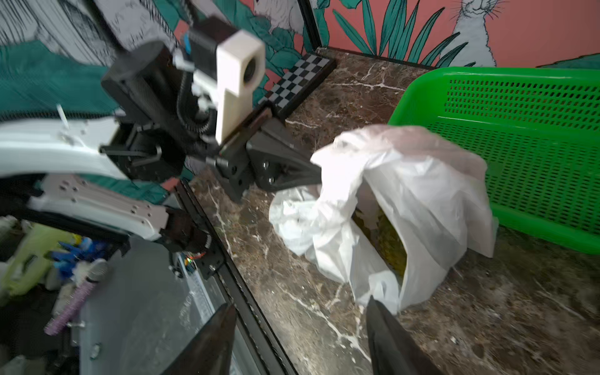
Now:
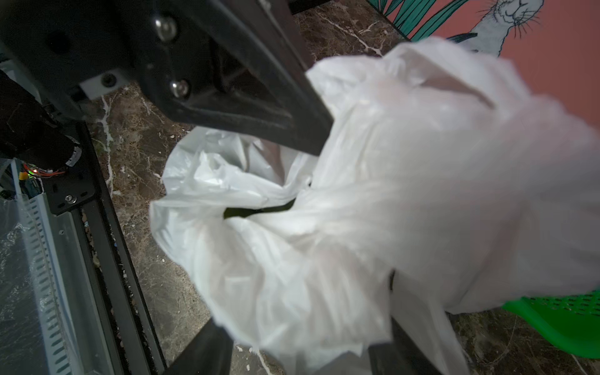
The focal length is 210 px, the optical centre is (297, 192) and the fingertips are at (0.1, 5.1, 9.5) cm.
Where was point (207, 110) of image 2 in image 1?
[282, 183]
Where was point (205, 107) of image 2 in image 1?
[281, 183]
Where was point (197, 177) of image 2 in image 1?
[284, 212]
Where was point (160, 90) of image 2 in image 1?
[265, 184]
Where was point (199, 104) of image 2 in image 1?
[279, 182]
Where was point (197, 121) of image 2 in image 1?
[279, 189]
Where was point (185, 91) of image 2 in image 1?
[273, 180]
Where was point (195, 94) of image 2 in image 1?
[276, 179]
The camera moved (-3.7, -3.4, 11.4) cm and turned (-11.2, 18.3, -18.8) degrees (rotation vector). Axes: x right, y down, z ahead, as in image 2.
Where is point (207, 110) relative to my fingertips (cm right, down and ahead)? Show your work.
In image 1: (282, 183)
Lens distortion: small, but non-square pixels can throw off triangulation
Depth by eye ~ 8.5 cm
Right of the camera ~ -3.6 cm
Down from the camera ~ -3.1 cm
From the fingertips = (right, down, depth) - fingertips = (-3.6, -3.1, 8.5) - (0.1, 5.1, 9.5) = (-3.7, -8.2, -1.0) cm
Would the fingertips close on that exact spot? no
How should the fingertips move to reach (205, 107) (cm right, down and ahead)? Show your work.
In image 1: (281, 183)
Lens distortion: small, but non-square pixels can throw off triangulation
Depth by eye ~ 8.6 cm
Right of the camera ~ -3.8 cm
Down from the camera ~ -3.3 cm
From the fingertips = (right, down, depth) - fingertips = (-3.8, -3.3, 8.6) - (0.1, 5.1, 9.5) = (-3.9, -8.4, -0.9) cm
Would the fingertips close on that exact spot? no
